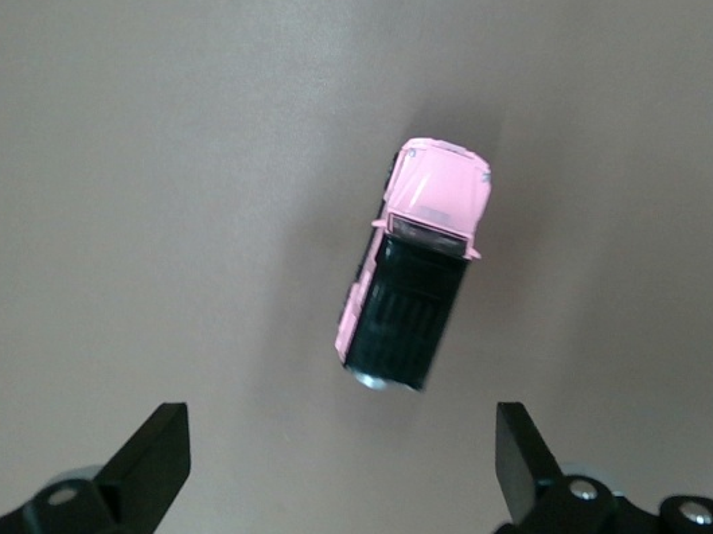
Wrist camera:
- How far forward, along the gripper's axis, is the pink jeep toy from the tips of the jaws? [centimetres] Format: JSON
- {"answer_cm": 9.1}
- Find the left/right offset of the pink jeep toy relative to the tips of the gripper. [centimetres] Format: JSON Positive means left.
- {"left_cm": -3.0}
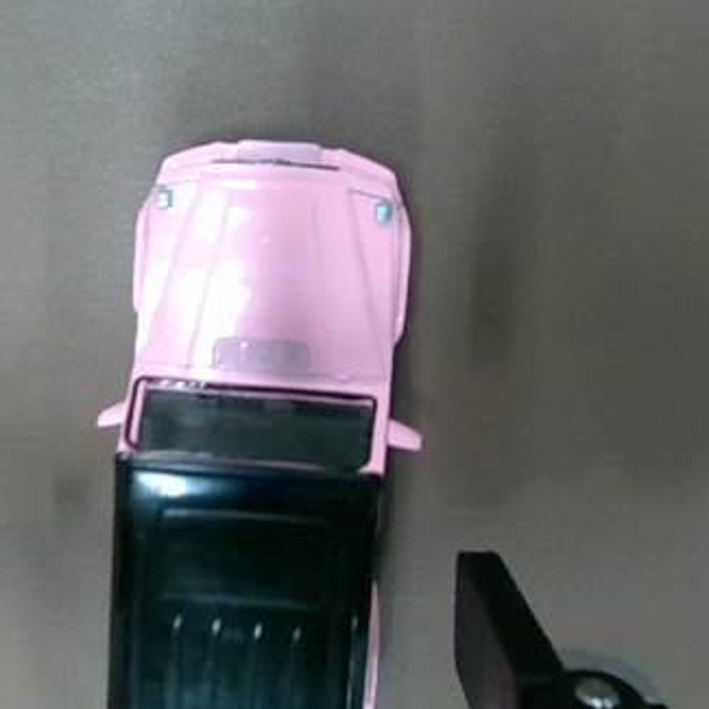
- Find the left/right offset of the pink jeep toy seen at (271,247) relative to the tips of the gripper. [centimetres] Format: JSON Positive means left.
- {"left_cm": -1.2}
